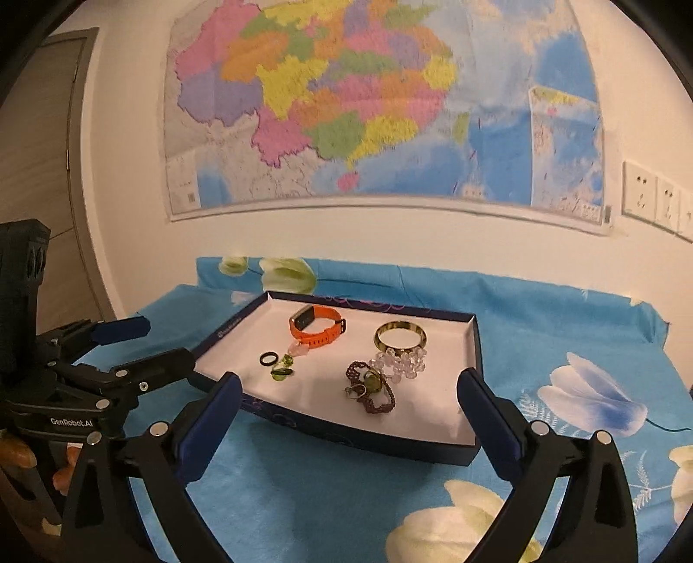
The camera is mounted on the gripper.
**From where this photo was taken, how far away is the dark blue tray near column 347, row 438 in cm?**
18.3 cm.

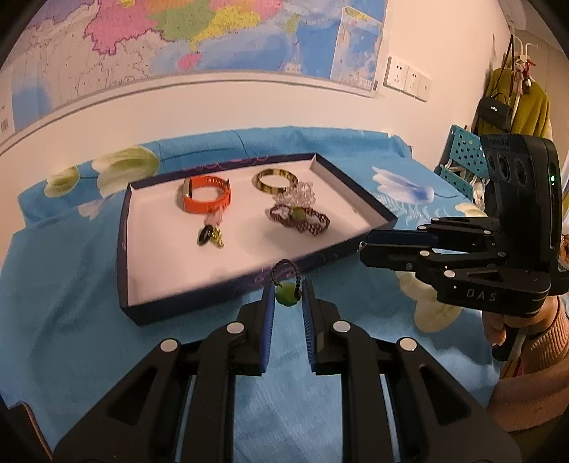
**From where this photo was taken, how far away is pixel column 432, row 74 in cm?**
45.9 cm.

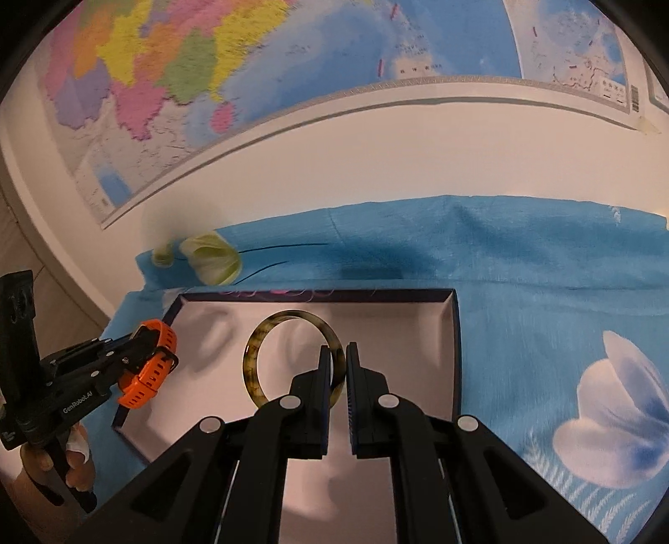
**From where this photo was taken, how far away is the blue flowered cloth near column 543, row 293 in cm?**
15.9 cm.

